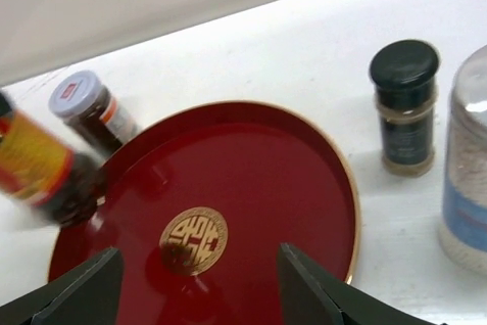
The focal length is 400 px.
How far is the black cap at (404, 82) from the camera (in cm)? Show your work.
Actual size: about 4.5 cm
Edge pixels: (404, 40), (404, 109)
Size in pixels = 109 - 40 = 69 px
Depth = focal length * actual size / size in pixels = 400 * 4.5 / 69 = 26.1 cm
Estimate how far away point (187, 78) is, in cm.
51.5
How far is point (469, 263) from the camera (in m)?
0.262
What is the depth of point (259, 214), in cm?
35.9
